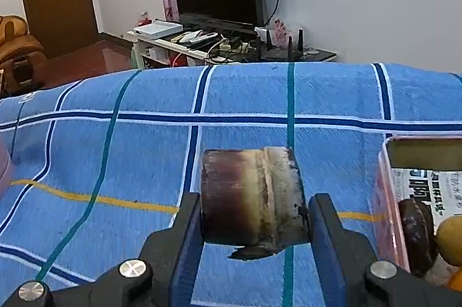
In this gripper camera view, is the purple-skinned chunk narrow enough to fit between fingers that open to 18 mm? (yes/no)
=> no
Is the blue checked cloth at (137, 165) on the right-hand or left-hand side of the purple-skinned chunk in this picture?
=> left
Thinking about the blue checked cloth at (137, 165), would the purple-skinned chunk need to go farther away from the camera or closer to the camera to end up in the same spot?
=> farther
